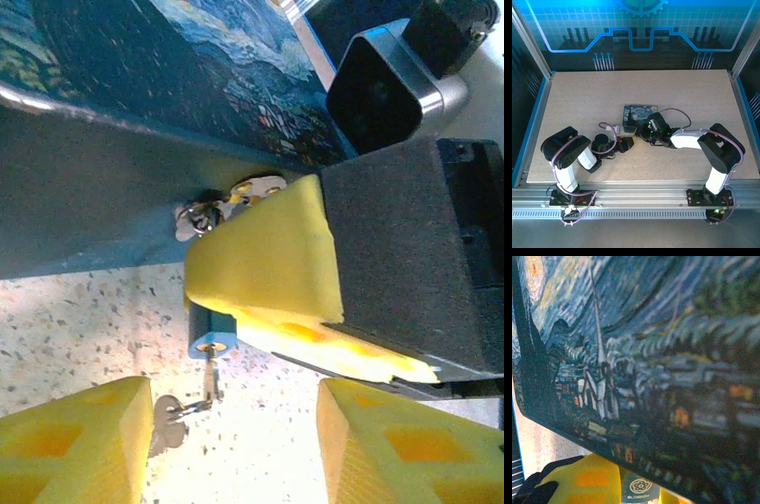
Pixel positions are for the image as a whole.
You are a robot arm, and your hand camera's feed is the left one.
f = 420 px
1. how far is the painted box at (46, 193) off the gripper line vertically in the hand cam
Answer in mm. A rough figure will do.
Up 44 millimeters
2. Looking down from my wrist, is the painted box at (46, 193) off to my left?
Yep
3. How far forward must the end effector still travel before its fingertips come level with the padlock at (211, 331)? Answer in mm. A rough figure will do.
21 millimeters
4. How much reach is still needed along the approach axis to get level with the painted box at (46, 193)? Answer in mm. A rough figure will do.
11 millimeters
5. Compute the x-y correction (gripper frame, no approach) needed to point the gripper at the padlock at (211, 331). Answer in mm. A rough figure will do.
Left 6 millimeters; up 2 millimeters
